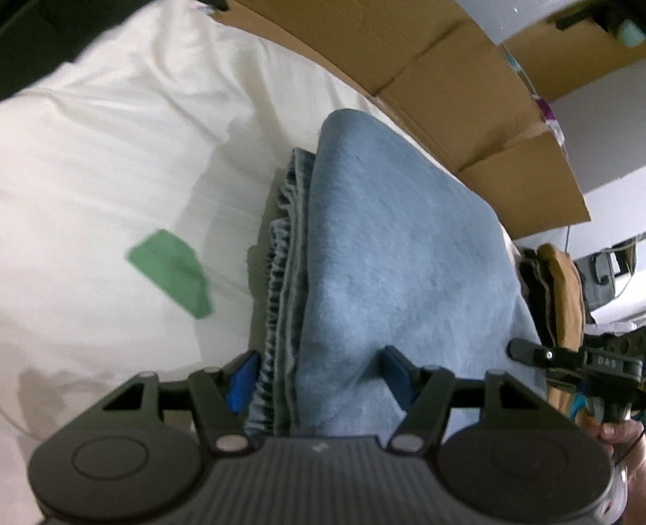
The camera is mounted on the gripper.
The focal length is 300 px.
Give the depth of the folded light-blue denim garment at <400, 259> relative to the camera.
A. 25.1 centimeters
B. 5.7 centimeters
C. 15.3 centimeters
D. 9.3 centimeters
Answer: C
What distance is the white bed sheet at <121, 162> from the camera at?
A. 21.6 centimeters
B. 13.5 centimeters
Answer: B
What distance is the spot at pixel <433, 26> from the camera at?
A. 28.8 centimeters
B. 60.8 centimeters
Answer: A
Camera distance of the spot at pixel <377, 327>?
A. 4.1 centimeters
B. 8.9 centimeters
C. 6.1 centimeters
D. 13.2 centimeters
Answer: D
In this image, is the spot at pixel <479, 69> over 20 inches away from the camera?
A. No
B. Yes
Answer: A
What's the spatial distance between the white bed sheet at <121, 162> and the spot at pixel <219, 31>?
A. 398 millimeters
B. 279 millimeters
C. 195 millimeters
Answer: C
